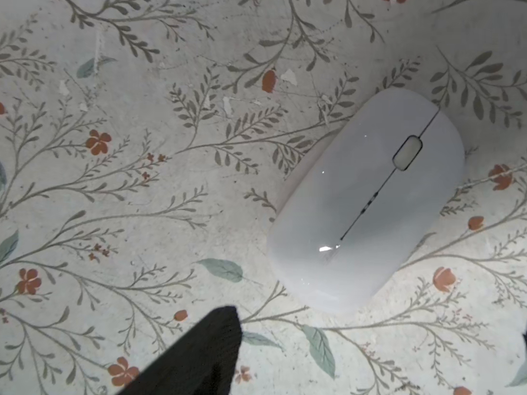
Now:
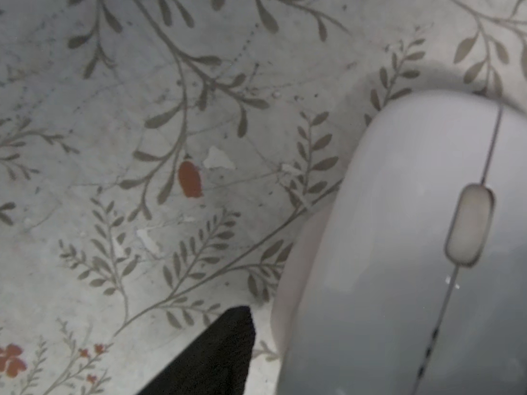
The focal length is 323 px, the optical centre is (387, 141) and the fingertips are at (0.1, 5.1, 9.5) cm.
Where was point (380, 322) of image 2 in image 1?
[350, 177]
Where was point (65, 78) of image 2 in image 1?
out of view
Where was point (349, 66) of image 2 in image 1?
[378, 60]
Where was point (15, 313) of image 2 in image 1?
[121, 114]
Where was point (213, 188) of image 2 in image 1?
[279, 91]
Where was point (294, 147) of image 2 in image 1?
[333, 88]
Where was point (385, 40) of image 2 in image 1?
[401, 56]
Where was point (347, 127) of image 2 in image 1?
[365, 90]
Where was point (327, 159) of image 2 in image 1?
[348, 101]
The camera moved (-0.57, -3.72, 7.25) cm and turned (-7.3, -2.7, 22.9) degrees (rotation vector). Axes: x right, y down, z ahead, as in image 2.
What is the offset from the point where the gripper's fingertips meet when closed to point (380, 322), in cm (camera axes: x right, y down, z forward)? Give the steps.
Same point in image 1: (350, 177)
Lens distortion: small
Without the rotation = (350, 177) rotated by (7.3, 2.7, -22.9) degrees = (374, 145)
Shift in y = 145 - 322 = -177 px
Pixels from centre = 145 - 141 = 4 px
Depth = (focal length * move down - pixels from centre * move ahead) / shift = (323 * (-3.72) - 4 * 7.25) / (-177) = (-1201.56 - 29) / (-177) = -1230.56 / (-177) = 7.0 cm
Right of the camera ~ -0.1 cm
Down from the camera ~ 3.6 cm
From the fingertips = (right, down, depth) - fingertips = (-0.1, 3.6, 7.0) - (0.1, 5.1, 9.5) = (-0.2, -1.5, -2.5) cm
Between the fingers? no
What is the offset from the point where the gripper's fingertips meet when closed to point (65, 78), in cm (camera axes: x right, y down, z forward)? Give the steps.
Same point in image 1: out of view, so can't triangulate
Depth by eye ~ 9.8 cm
Right of the camera = (x - centre x) * depth / focal length = (65 - 387) * 9.8 / 323 = -9.8 cm
Down from the camera = (y - centre y) * depth / focal length = (78 - 141) * 9.8 / 323 = -1.9 cm
From the fingertips = (right, down, depth) - fingertips = (-9.8, -1.9, 9.8) - (0.1, 5.1, 9.5) = (-9.9, -7.0, 0.3) cm
Between the fingers? no
